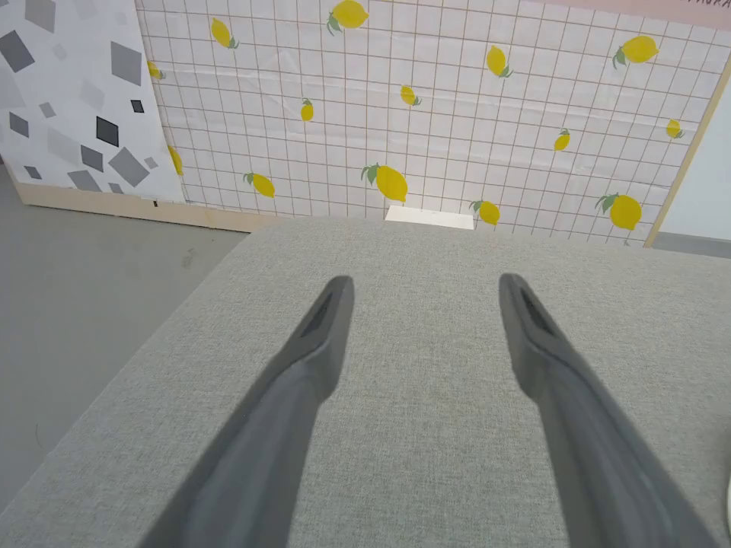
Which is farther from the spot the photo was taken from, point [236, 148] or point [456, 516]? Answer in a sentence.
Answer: It would be point [236, 148].
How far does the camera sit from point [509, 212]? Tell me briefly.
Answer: Close to 85.5cm.
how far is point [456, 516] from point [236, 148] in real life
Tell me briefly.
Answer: Best guess: 89.6cm.
